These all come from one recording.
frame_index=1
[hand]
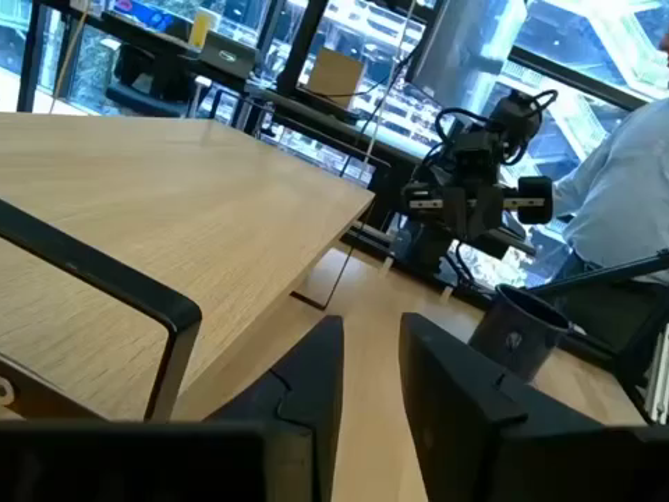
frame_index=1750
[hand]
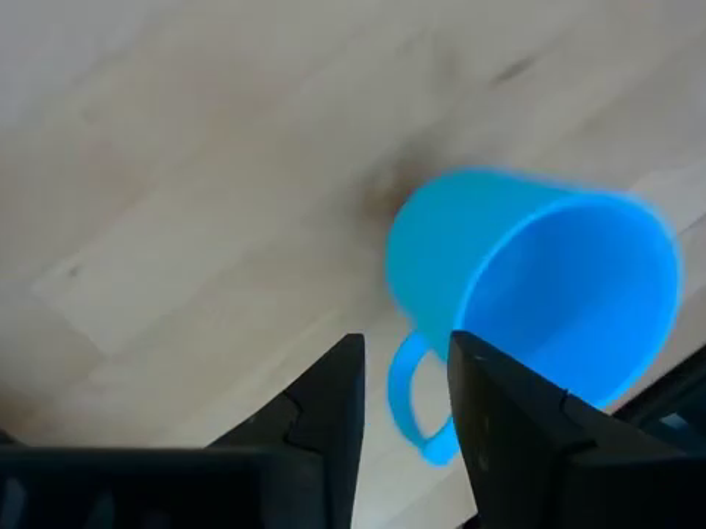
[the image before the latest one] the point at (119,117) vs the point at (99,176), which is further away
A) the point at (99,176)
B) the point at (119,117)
B
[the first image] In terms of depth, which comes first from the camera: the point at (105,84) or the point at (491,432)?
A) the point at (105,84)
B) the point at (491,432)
B
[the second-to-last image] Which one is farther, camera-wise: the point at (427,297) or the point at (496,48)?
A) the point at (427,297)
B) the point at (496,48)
B
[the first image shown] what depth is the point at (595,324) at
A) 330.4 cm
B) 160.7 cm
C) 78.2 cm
C
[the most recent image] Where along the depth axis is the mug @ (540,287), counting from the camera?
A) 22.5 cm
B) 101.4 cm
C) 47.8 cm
A
